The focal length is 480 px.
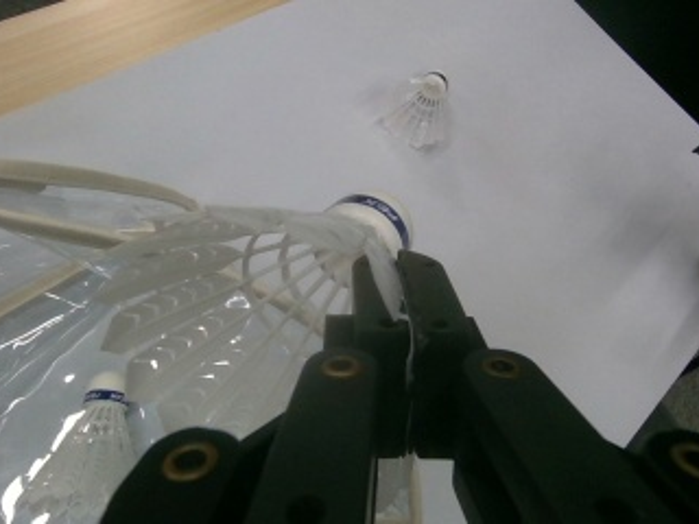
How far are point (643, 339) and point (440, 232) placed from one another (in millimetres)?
210

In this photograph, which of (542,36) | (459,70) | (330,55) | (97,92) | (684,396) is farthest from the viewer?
(684,396)

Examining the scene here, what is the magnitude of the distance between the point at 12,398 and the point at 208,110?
253 millimetres

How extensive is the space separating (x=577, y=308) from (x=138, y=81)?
42.2 centimetres

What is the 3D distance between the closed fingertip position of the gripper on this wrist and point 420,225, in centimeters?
30.1

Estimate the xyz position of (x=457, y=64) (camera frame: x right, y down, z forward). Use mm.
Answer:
(110, -202, 482)

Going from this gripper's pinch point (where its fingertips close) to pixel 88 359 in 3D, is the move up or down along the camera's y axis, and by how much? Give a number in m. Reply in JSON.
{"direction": "down", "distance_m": 0.057}

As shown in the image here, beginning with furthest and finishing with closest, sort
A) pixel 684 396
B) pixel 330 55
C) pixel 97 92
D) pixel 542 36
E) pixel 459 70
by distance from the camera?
pixel 684 396 > pixel 542 36 > pixel 459 70 > pixel 330 55 > pixel 97 92

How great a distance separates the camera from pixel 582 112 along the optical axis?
0.501 metres

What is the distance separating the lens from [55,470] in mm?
282

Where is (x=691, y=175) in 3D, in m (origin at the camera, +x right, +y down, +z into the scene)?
(0.369, -0.093, 0.509)

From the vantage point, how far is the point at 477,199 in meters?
0.431

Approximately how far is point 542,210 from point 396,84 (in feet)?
0.603

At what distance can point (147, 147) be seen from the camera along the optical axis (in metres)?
0.370

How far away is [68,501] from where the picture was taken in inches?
10.71

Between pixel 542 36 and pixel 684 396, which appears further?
pixel 684 396

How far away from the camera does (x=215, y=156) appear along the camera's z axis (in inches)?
15.06

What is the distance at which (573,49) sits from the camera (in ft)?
1.746

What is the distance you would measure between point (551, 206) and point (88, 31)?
17.50 inches

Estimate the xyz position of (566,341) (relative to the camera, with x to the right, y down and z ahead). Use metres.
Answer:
(0.186, 0.068, 0.404)

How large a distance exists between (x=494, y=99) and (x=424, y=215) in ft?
0.532

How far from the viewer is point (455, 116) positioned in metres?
0.458

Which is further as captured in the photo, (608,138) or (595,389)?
(608,138)

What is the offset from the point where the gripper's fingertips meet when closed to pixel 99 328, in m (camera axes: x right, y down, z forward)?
(-0.178, 0.038, 0.205)

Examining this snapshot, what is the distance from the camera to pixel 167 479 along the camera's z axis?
5.3 centimetres

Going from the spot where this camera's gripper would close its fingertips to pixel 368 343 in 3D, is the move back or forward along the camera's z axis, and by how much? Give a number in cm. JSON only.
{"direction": "back", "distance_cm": 3.0}

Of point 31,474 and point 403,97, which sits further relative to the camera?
point 403,97
